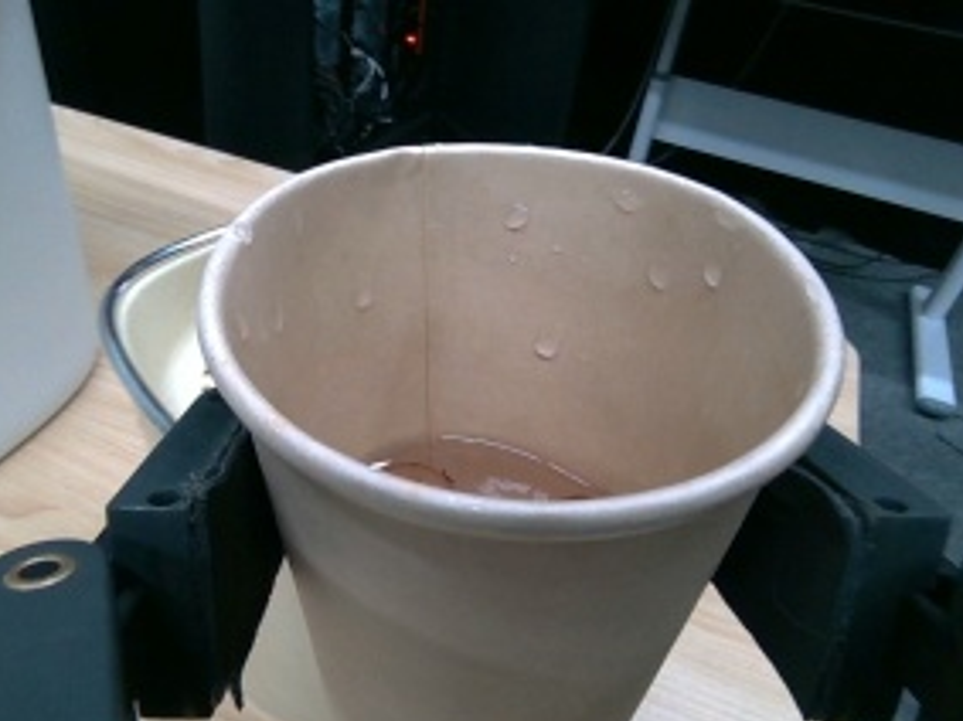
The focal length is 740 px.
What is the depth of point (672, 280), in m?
0.10
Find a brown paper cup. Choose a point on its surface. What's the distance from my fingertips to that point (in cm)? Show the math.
Where the fingertips would meet: at (489, 451), depth ≈ 11.2 cm
Brown paper cup: at (512, 511), depth ≈ 5.7 cm
Ahead = object depth - fingertip depth = 5.7 - 11.2 = -5.5 cm
Right of the fingertips ≈ -0.3 cm
Down from the fingertips ≈ 0.1 cm
Distance = √(ahead² + right² + down²) = √((-5.5)² + (-0.3)² + 0.1²) = 5.5 cm
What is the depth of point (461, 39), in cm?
191.5
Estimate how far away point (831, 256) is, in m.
1.88
